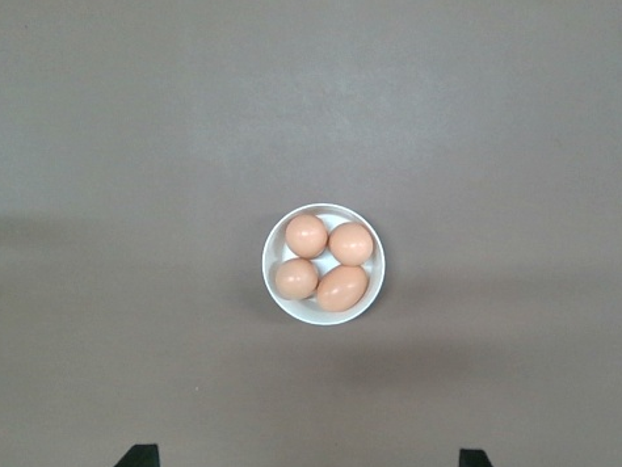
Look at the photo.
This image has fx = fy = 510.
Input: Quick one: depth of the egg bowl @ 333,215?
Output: 50.7 cm
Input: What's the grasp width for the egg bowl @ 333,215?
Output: 12.0 cm
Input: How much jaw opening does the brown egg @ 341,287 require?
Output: 5.4 cm
